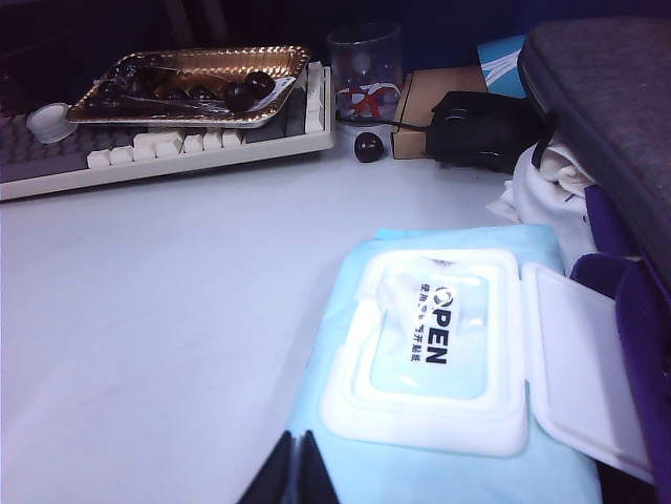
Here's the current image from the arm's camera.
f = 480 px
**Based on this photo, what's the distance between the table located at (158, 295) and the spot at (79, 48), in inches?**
16.6 inches

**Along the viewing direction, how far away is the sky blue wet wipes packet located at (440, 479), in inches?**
7.1 inches

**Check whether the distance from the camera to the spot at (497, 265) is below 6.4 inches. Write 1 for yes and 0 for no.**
0

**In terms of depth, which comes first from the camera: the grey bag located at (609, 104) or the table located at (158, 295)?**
The grey bag

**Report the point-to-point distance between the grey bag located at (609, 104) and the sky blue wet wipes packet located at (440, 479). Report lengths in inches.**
8.5 inches

